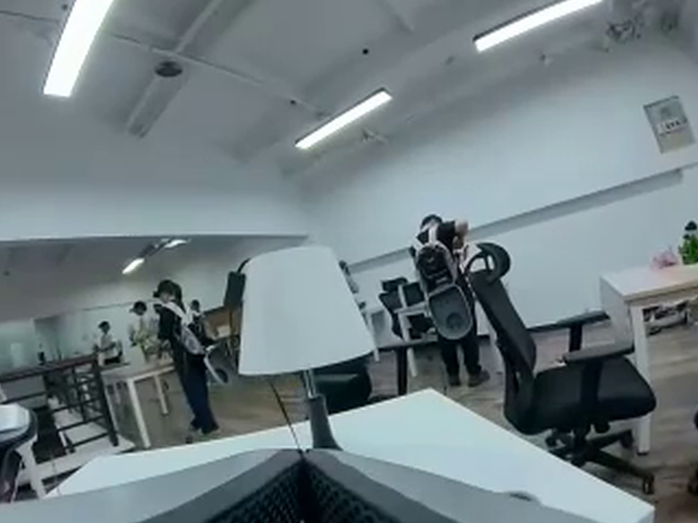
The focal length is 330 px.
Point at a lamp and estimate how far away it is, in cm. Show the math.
Position in the image: (303, 318)
Edges: (242, 341), (371, 350)
Size in the image = √((371 - 242)² + (350 - 341)²) = 129 px
Actual size ≈ 18.3 cm
Distance from the camera = focal length × actual size / size in the image = 330 × 18.3 / 129 = 46.8 cm
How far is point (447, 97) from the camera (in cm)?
350.1
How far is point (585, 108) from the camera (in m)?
2.72
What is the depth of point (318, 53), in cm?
302.4
